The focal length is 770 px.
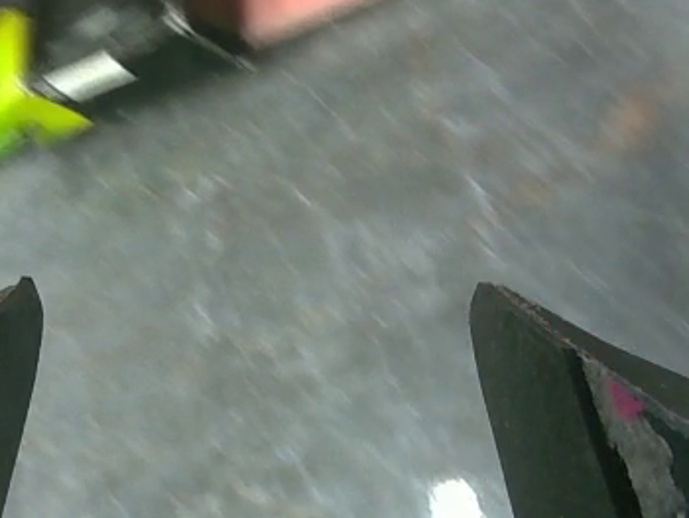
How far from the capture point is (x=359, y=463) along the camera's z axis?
12.85 inches

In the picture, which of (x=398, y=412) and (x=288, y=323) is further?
(x=288, y=323)

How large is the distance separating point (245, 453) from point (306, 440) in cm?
3.3

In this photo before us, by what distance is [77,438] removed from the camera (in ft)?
1.33

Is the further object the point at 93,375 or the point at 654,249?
the point at 93,375

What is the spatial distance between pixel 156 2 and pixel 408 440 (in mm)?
210

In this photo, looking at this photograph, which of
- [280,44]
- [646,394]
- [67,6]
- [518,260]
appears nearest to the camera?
[646,394]

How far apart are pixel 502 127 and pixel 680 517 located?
25.3 centimetres

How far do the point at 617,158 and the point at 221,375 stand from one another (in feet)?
0.65

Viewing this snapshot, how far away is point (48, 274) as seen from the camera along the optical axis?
1.445 feet

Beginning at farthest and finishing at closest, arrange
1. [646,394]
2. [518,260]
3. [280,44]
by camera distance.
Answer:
1. [280,44]
2. [518,260]
3. [646,394]

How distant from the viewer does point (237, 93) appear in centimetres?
39.3

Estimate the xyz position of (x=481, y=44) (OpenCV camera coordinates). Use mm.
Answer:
(58, -92, 330)

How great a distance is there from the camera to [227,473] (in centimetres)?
35.7

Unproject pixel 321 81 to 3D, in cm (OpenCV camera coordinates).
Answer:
(-1.1, -8.6, 36.8)

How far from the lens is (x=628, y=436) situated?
92mm

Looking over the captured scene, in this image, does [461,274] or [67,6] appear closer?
[461,274]

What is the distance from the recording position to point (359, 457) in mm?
327

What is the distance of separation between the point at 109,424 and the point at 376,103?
0.699ft

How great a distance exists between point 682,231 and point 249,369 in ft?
0.62

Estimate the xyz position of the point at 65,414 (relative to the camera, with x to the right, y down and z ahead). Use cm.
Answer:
(-15.2, 8.5, 41.3)

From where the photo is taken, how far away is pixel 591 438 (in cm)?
10.2

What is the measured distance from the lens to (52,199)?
0.45 metres
